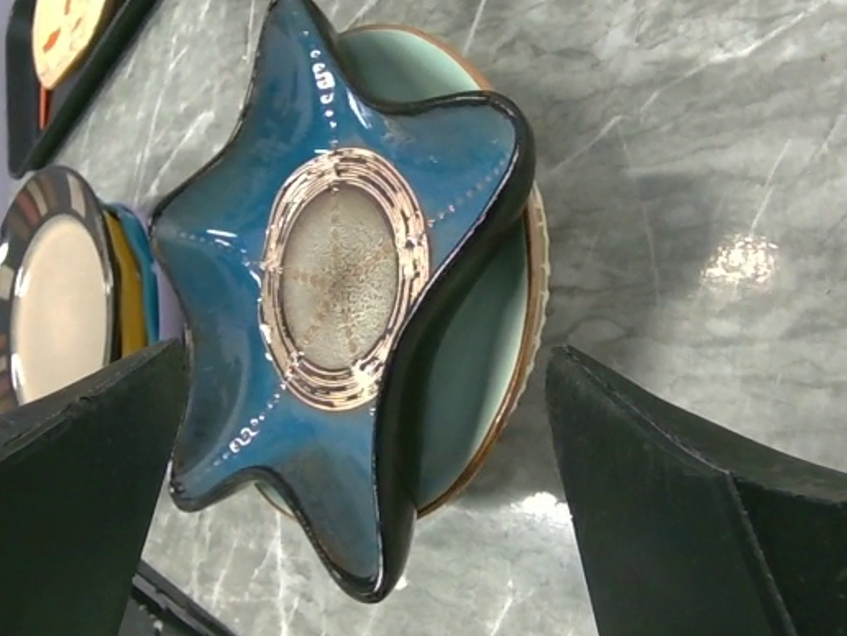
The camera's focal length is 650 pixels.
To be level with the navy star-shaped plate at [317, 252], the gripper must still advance 10.0 centimeters.
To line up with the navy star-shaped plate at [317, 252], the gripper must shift left.
